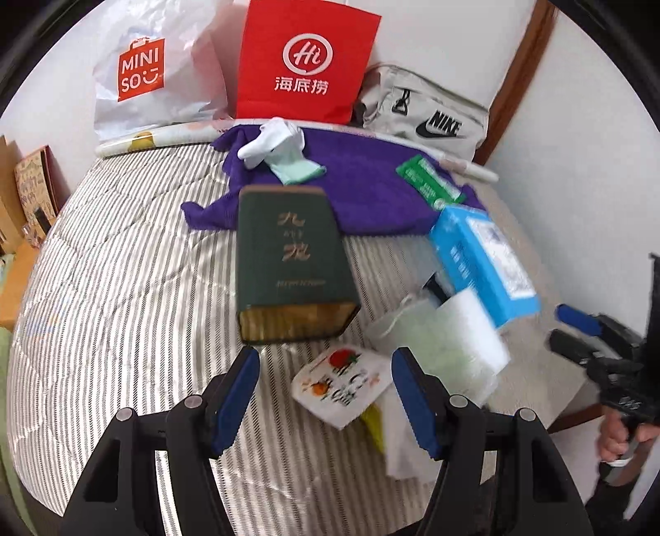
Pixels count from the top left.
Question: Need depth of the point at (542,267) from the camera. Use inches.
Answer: 15.6 inches

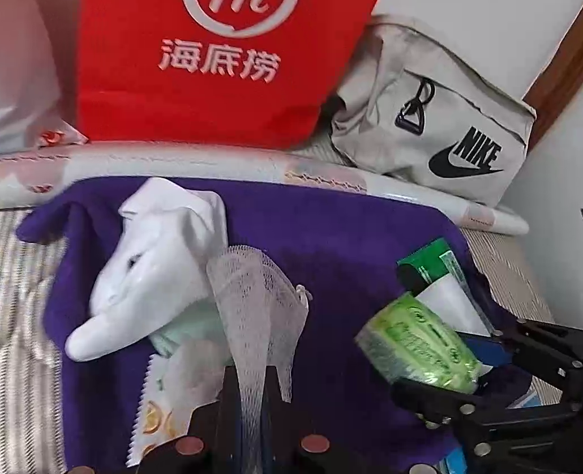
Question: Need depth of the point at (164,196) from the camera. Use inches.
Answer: 7.1 inches

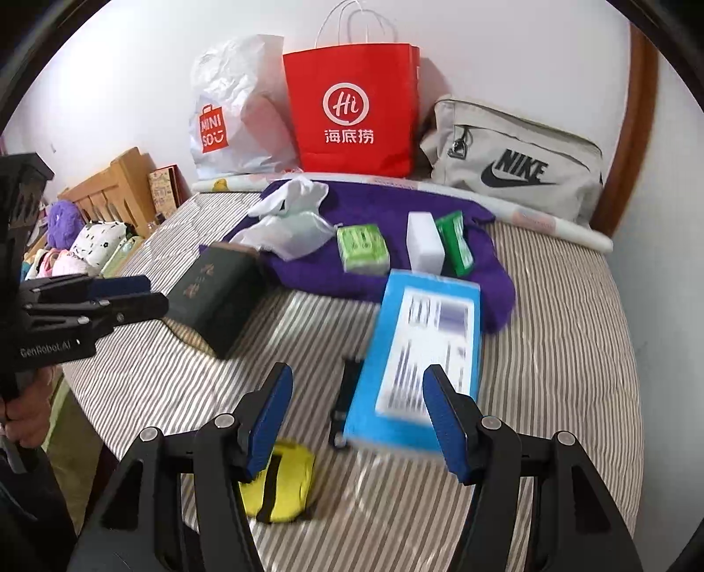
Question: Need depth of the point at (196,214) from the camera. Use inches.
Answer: 18.8 inches

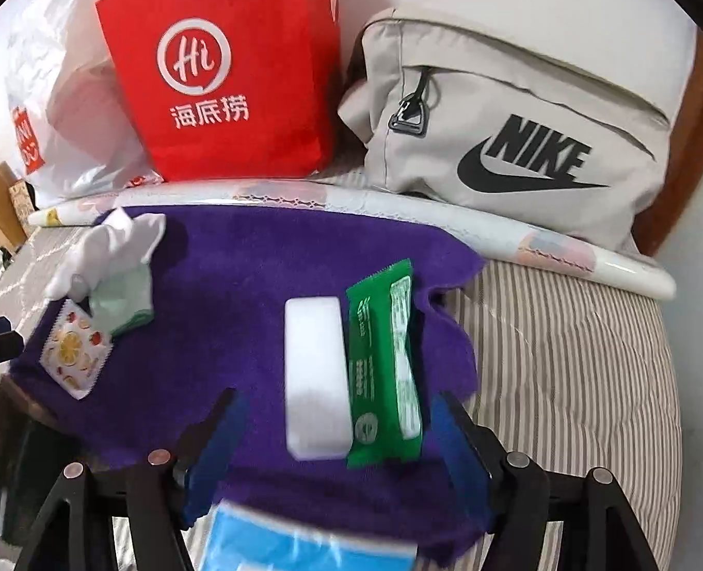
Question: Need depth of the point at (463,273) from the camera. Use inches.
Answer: 8.1 inches

